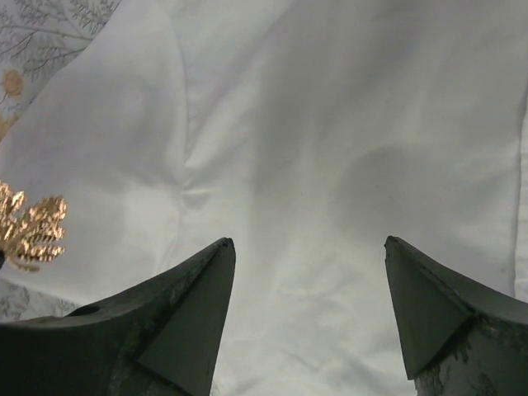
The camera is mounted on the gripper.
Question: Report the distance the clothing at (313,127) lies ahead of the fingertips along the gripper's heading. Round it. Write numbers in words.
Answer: seven centimetres

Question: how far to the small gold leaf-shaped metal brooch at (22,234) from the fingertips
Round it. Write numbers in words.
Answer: eleven centimetres

